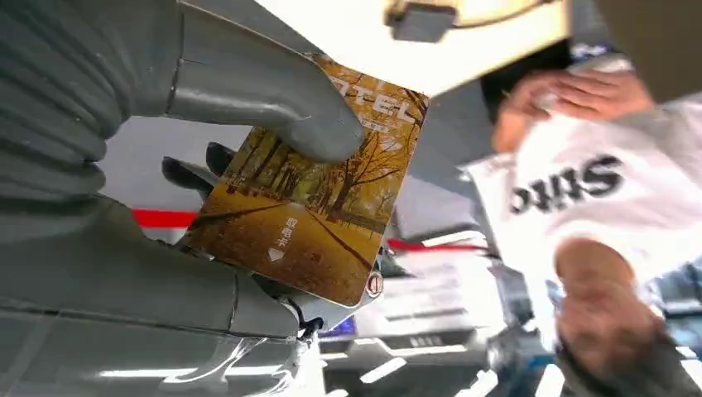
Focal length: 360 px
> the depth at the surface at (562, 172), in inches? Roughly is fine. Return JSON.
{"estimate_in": 33}
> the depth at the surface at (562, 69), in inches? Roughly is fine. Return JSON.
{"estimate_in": 26}
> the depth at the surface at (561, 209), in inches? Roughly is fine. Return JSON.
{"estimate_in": 33}
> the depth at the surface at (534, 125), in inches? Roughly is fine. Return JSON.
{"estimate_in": 31}
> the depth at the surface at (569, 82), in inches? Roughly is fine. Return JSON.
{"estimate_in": 25}
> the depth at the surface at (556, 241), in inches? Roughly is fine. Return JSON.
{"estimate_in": 33}
